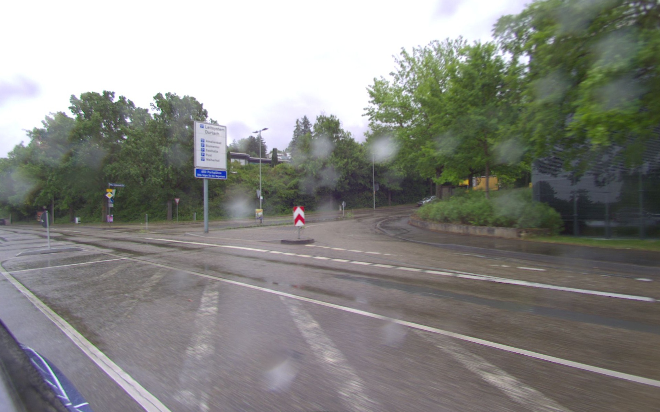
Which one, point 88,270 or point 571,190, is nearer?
point 88,270

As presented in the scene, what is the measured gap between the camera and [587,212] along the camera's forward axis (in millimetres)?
17785

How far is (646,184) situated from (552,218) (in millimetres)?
6323

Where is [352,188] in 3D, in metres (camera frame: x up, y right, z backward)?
(2.40, 4.15, -52.04)

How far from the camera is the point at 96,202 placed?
5387 centimetres

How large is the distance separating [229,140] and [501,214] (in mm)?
14689

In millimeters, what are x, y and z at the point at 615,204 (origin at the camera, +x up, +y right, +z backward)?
(26, 14422, -16999)

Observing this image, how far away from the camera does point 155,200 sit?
4751 cm

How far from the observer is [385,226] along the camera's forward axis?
24.0 metres

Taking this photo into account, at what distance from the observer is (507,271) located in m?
7.55

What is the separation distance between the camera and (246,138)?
1963 cm

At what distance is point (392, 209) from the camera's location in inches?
2030

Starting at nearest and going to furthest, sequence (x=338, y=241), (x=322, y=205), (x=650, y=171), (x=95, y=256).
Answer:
(x=95, y=256), (x=338, y=241), (x=650, y=171), (x=322, y=205)

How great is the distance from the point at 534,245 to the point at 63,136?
49869mm

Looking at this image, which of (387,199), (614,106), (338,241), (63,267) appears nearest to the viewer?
(614,106)

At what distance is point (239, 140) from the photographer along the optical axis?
776 inches

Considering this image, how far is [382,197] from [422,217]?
30.2 meters

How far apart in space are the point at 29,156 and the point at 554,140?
62393 mm

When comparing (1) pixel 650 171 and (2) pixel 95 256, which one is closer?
(2) pixel 95 256

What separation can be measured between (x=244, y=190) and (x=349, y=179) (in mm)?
14718

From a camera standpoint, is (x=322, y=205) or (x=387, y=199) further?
(x=387, y=199)

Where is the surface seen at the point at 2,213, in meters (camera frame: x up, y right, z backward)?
(-1.68, -64.13, -68.18)

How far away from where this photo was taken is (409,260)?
30.6ft
